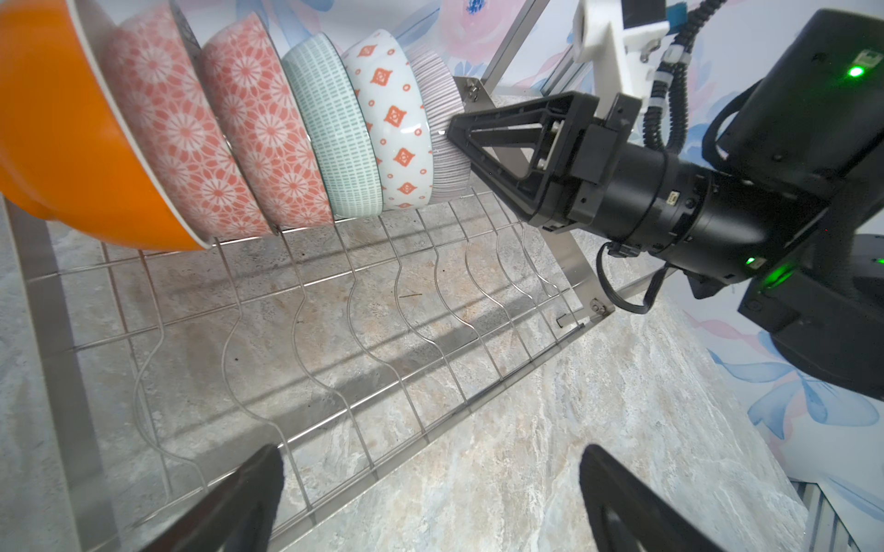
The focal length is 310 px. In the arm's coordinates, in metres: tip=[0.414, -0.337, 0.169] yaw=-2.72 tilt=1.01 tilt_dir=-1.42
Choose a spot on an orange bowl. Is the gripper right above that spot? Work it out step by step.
Orange bowl: at (78, 177)
Going straight down, the gripper lands at: (345, 461)
Offset right in the picture ≈ -0.136 m
Offset up in the picture ≈ 0.096 m
Picture right, in the arm's axes = (cos(yaw), sin(yaw)) = (cos(-2.72), sin(-2.72)) = (-0.912, -0.409)
Picture up, in the arm's axes = (-sin(yaw), cos(yaw)) = (0.409, -0.912)
Move = offset right · picture right + offset up · picture up = -0.136 · (-0.912, -0.409) + 0.096 · (0.409, -0.912) = (0.163, -0.032) m
New position = tip + move = (0.414, -0.337) + (0.163, -0.032) = (0.577, -0.369) m
Distance to move = √(0.163² + (-0.032)²) = 0.166 m
Lined up (within 0.02 m)? 0.166 ≥ 0.02, so no
